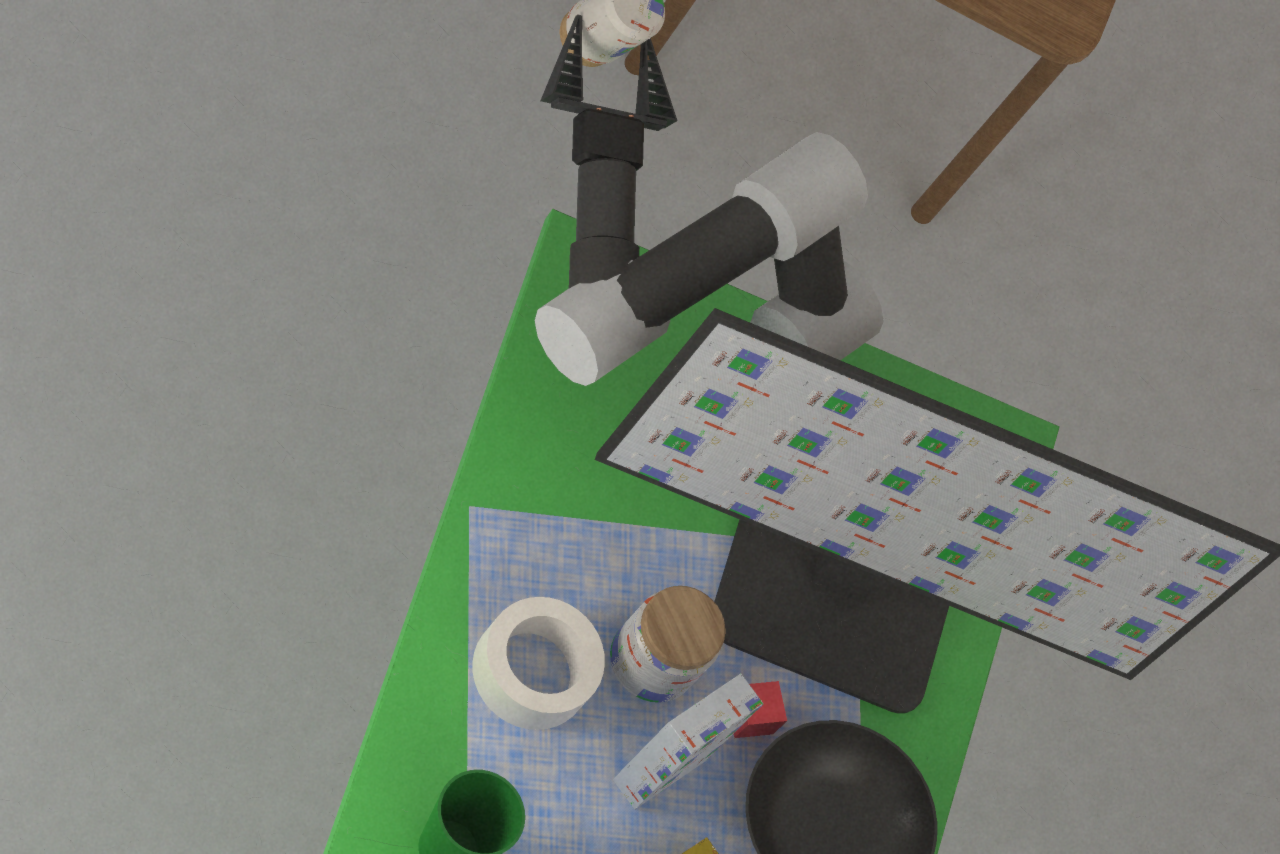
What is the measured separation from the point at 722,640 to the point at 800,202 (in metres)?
0.414

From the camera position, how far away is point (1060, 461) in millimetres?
4375

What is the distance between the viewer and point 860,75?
19.378ft

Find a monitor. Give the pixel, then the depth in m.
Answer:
(911, 521), 4.551 m

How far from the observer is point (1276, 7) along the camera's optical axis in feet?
20.116

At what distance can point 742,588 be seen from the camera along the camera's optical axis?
4.713m

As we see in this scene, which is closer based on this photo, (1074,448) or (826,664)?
(826,664)

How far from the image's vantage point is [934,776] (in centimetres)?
471.4

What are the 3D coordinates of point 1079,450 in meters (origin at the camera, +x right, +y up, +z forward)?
(0.512, -0.027, 5.806)

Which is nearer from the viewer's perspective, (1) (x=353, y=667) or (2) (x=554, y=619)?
(2) (x=554, y=619)

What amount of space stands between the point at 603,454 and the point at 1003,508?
38.5cm

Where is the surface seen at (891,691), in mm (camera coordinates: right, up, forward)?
(238, -250, 4721)

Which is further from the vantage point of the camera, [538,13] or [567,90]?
[538,13]

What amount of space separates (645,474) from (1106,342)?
137.7 centimetres

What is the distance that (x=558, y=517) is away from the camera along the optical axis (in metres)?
4.692

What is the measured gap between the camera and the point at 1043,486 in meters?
4.423

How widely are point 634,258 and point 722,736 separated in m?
0.442

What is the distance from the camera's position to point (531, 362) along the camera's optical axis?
4.746 m
